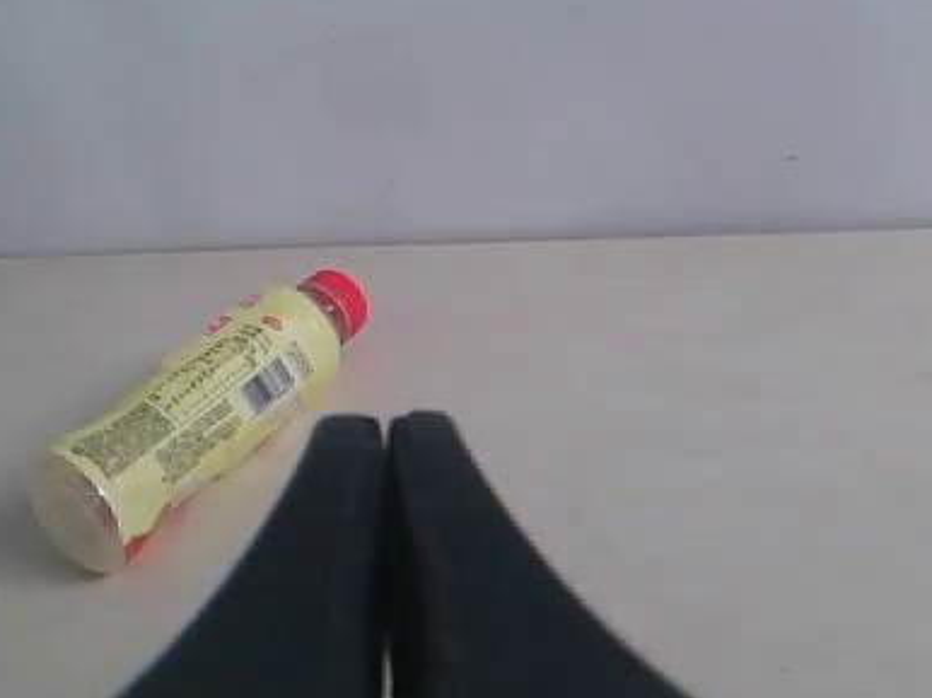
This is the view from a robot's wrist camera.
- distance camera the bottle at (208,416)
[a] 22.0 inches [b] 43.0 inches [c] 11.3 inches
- [a]
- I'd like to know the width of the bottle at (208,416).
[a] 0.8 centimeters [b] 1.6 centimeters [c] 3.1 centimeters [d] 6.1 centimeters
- [d]
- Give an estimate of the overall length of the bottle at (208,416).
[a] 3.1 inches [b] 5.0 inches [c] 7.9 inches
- [c]
